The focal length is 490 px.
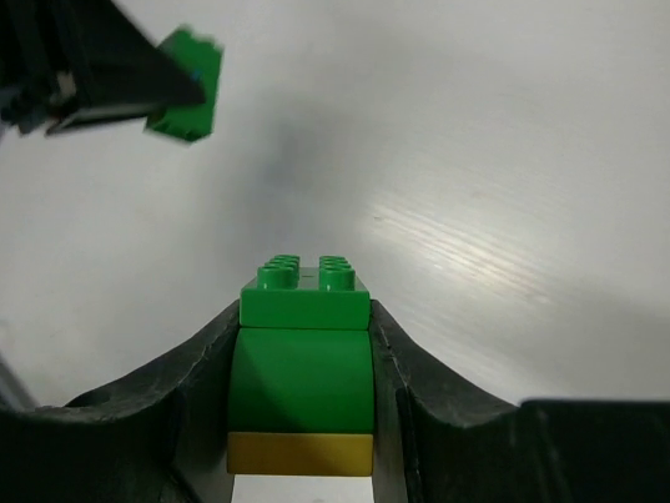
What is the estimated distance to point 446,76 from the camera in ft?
1.060

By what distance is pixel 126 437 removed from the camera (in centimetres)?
5.5

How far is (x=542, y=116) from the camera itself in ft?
0.946

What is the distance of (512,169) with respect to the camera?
0.948ft

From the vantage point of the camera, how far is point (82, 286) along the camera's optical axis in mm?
436

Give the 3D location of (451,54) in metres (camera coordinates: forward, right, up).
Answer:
(0.325, 0.077, 0.131)

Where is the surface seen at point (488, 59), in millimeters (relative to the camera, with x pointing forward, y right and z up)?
(312, 98, 122)

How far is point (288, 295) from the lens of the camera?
0.119 m

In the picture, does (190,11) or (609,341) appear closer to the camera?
(609,341)

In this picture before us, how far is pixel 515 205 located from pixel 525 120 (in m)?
0.053

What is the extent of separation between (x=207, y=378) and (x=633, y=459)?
0.074 meters

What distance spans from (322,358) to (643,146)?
0.778 feet

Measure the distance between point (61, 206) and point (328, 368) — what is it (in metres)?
0.465

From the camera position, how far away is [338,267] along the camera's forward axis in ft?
0.459

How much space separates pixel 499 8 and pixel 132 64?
230 millimetres

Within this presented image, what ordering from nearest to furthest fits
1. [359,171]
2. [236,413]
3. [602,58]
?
1. [236,413]
2. [602,58]
3. [359,171]

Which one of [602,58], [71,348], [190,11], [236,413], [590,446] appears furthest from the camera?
[190,11]

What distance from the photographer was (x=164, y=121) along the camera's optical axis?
27.5 centimetres

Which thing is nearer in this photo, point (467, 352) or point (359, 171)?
point (467, 352)

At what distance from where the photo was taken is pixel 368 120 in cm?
34.1

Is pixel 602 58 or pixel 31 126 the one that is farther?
pixel 602 58

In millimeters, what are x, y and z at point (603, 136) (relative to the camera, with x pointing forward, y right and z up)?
(271, 148, 63)

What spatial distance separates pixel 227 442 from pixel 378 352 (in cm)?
3.9
